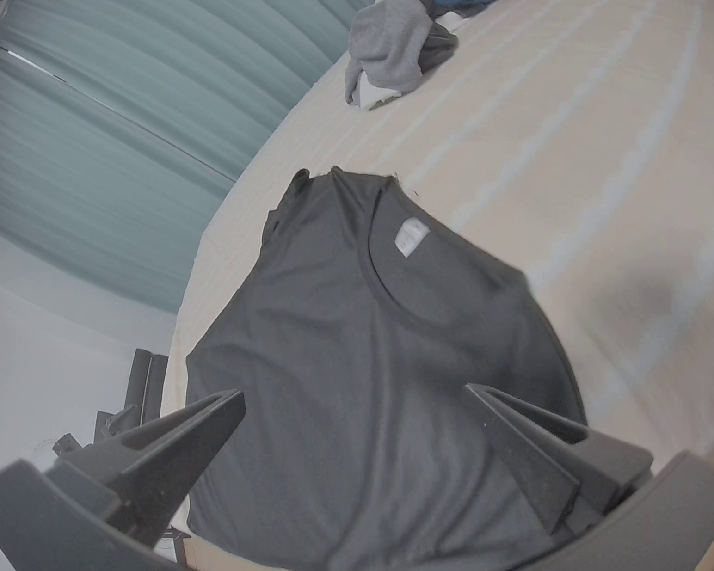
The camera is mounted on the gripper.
Q1. Is the point at (x=531, y=187) nearer to the point the photo was taken from than the point at (x=217, y=260)?
[1] No
[2] Yes
A1. 2

Q2. Is the point at (x=468, y=67) nearer to the point the photo was taken from than the point at (x=225, y=415)?
[1] Yes
[2] No
A2. 2

Q3. Is the point at (x=379, y=305) nearer to the point the photo was taken from than the point at (x=153, y=266)?
[1] Yes
[2] No
A3. 1

Q4. Checking: how far is the point at (x=232, y=98) from my camera right now?
[1] 102.5 centimeters
[2] 212.2 centimeters
[3] 49.5 centimeters
A4. 1

